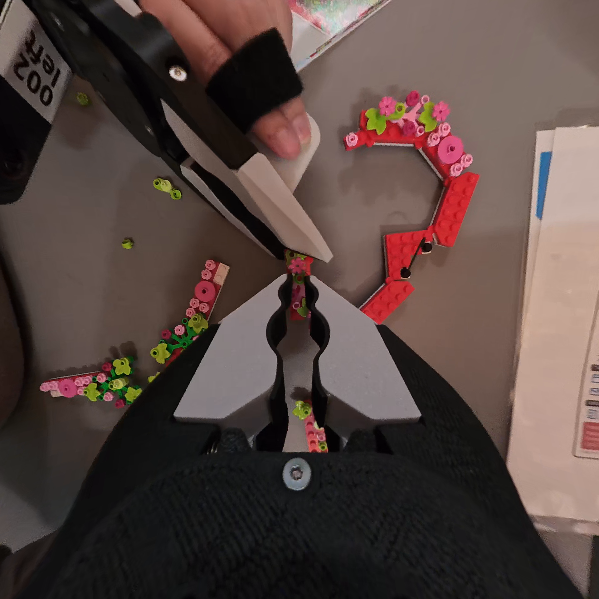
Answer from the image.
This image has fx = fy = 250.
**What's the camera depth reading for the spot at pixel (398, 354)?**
3.3 in

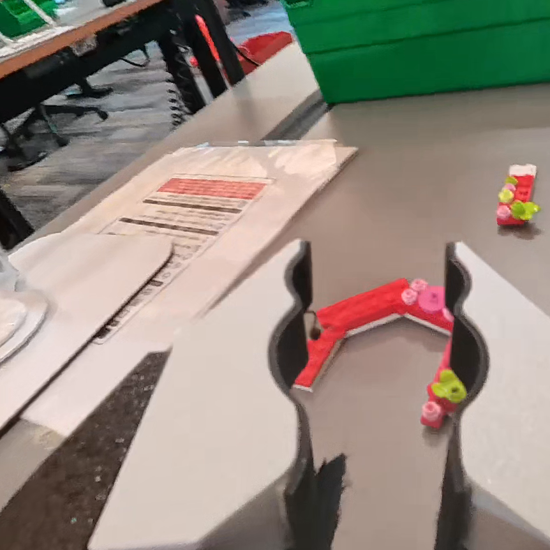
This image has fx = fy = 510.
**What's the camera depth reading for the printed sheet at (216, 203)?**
16.7 in

